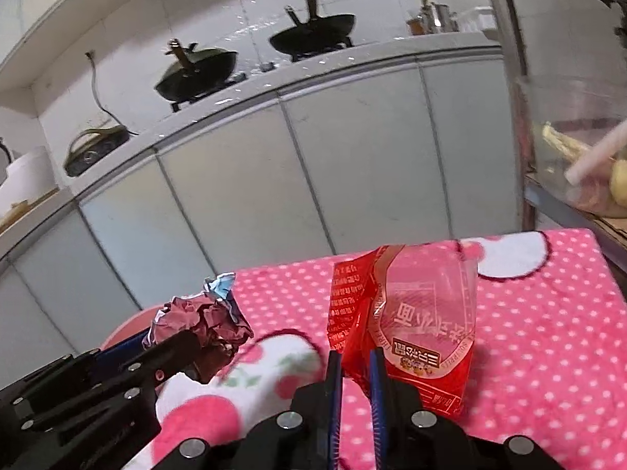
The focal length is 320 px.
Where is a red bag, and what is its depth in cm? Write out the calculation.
Location: (409, 301)
Opposite edges: (328, 325), (474, 330)
Size in the image = √((474 − 328)² + (330 − 325)²) = 146 px
Physical size ≈ 6.9 cm
Depth = focal length × physical size ÷ size in the image = 320 × 6.9 ÷ 146 = 15.1 cm
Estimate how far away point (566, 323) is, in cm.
25.0
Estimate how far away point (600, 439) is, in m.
0.156
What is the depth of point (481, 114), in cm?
82.1
